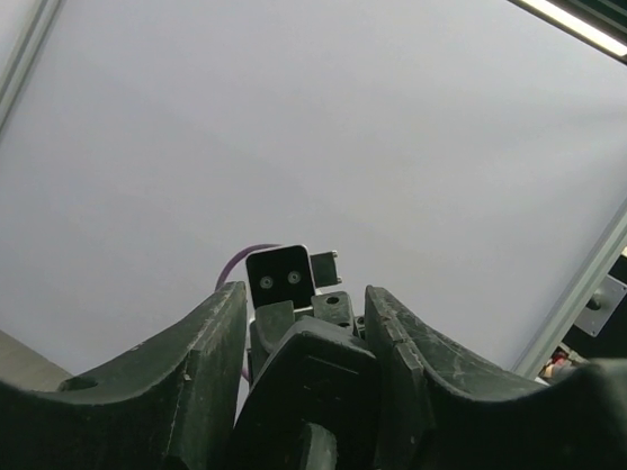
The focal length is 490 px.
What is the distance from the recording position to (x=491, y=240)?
2.655 ft

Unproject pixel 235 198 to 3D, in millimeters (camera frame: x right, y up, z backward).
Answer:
(-135, 63, -843)

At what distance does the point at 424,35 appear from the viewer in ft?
2.59

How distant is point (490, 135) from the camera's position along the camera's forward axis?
0.80m

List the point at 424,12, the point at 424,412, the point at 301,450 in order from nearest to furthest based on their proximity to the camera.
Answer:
the point at 424,412, the point at 301,450, the point at 424,12

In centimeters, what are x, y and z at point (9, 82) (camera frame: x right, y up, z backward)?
(-53.2, 26.7, -84.0)

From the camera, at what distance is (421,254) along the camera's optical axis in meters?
0.82

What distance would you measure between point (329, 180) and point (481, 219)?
0.26 meters

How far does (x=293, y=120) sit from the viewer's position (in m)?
0.82

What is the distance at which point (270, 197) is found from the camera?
32.96 inches

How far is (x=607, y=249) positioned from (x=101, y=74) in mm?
898

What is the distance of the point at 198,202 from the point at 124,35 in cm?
31.8

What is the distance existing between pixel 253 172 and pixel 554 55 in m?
0.53

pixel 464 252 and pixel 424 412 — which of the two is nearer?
pixel 424 412

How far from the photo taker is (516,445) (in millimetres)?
47

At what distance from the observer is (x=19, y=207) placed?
88.1cm

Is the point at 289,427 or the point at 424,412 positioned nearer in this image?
the point at 424,412

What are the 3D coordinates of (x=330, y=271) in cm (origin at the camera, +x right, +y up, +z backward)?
(1.1, -2.4, -32.5)

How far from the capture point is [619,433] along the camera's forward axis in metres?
0.03

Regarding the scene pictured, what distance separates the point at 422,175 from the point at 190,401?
30.16 inches

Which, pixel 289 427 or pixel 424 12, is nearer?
pixel 289 427

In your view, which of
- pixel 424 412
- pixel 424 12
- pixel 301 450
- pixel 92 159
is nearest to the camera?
pixel 424 412

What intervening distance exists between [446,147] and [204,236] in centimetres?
43.9
